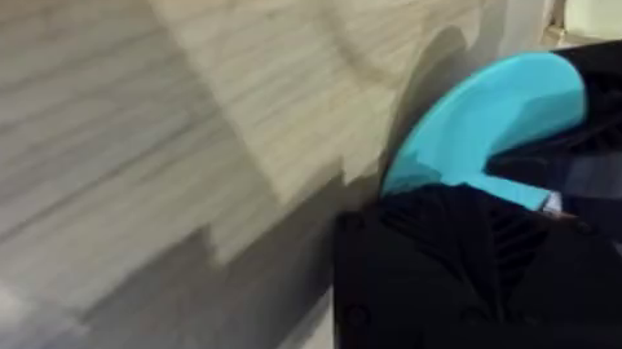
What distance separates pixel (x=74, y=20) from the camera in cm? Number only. 6.6
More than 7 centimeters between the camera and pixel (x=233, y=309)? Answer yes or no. yes
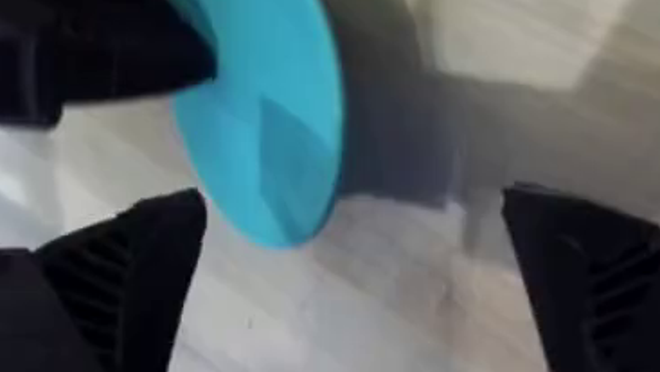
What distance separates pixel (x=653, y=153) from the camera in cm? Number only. 19.6
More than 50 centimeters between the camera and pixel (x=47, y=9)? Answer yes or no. no
